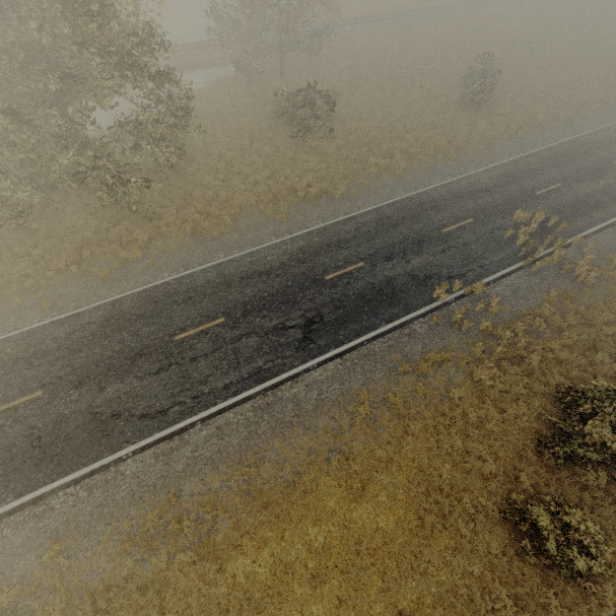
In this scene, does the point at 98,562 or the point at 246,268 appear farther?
the point at 246,268

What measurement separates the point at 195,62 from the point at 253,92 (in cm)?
1004

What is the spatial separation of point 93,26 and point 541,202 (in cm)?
2372

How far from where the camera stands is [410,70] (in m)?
30.7

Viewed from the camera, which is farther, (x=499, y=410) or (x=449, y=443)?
(x=499, y=410)

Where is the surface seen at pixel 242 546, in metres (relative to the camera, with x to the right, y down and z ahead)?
(-2.07, 7.43, 10.16)

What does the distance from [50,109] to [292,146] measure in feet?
45.4

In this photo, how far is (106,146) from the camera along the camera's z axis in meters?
14.4

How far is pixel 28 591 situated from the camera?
9154 millimetres

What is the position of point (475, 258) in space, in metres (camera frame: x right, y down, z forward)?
(8.62, -2.58, 16.89)

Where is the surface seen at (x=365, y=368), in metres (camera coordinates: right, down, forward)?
(2.38, 2.51, 13.49)

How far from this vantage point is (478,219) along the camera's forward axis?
18.6 metres

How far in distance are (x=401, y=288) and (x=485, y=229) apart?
678cm

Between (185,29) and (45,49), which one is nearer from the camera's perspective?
(45,49)

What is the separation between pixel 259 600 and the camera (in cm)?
932

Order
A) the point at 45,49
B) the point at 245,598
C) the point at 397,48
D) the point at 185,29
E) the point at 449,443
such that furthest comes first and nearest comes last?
the point at 185,29 → the point at 397,48 → the point at 45,49 → the point at 449,443 → the point at 245,598

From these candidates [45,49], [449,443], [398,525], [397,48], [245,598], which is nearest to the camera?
[245,598]

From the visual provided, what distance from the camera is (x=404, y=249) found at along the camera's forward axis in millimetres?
17146

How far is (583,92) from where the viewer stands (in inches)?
1124

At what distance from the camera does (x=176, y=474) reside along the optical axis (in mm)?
11126

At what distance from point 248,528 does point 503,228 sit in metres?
18.8
